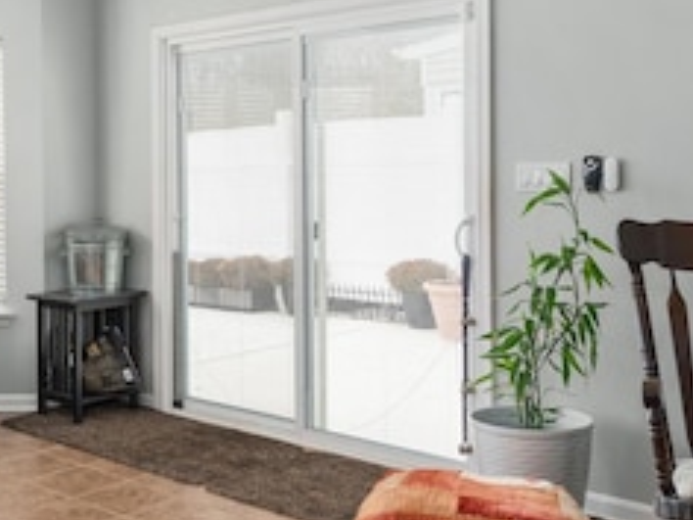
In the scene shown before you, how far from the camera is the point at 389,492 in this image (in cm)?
254

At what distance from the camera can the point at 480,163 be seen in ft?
13.0

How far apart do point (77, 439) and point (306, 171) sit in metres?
1.65

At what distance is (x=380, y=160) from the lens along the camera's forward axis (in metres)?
4.33

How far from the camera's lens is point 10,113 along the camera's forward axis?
198 inches

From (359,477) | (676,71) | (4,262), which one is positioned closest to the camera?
(676,71)

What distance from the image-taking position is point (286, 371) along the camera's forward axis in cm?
476

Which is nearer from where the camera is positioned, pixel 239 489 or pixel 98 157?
pixel 239 489

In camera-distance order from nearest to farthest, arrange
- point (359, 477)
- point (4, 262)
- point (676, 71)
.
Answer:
point (676, 71) < point (359, 477) < point (4, 262)

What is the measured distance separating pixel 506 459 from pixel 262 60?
2214 millimetres

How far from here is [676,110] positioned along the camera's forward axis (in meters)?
3.55

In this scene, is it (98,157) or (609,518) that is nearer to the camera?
(609,518)

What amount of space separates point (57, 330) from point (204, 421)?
91 centimetres

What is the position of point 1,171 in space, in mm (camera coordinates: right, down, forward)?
(-1855, -468, 5067)

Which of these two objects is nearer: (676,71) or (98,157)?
(676,71)

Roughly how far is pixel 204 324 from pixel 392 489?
265cm

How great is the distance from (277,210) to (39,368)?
1.56 metres

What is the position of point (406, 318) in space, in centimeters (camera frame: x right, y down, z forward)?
(23, 24, 434)

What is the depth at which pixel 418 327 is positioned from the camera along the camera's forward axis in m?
4.30

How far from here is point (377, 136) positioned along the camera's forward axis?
4327mm

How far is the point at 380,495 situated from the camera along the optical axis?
2.54 m

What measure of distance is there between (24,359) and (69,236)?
0.70 metres

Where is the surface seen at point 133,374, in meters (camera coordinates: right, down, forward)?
(-1.14, 0.61, 5.20)
